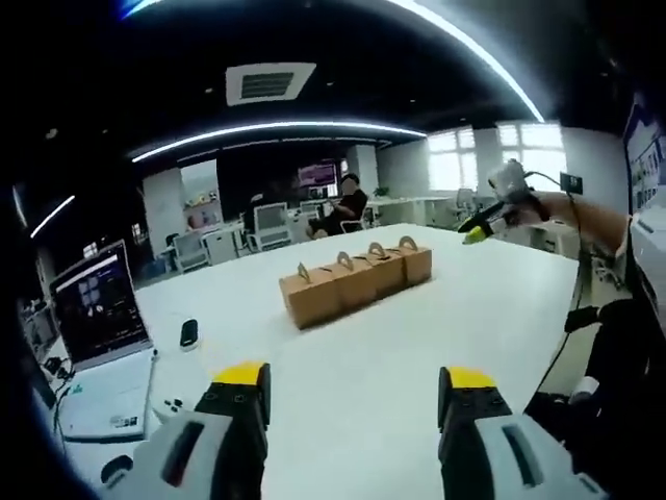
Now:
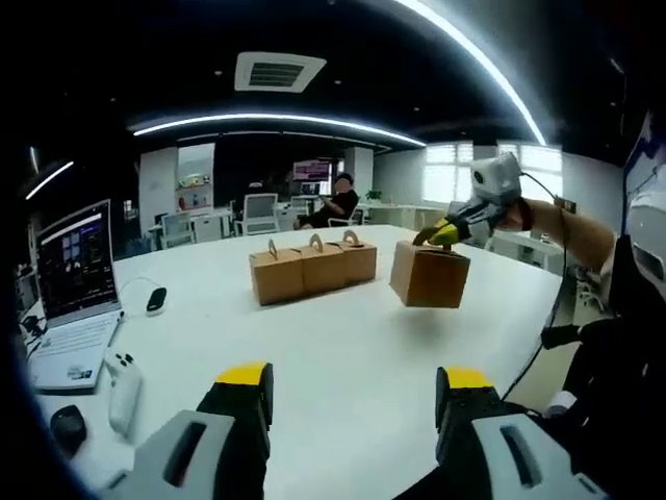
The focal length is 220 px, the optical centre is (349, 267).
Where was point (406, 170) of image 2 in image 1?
[409, 162]
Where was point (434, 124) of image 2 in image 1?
[432, 113]
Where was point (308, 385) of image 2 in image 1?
[365, 406]
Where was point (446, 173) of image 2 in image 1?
[450, 161]
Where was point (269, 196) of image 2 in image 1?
[278, 206]
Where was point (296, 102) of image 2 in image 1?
[290, 109]
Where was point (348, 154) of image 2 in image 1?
[350, 153]
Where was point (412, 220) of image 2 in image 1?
[423, 212]
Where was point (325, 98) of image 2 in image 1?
[319, 101]
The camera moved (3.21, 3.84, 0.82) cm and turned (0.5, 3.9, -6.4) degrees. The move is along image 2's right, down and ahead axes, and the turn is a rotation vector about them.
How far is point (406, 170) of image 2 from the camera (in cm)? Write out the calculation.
Match in image 1: (409, 162)
Lens distortion: too large to triangulate
Depth ~ 539.4 cm
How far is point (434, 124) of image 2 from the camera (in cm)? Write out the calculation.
Match in image 1: (432, 113)
Lens distortion: too large to triangulate
Depth ~ 356.9 cm
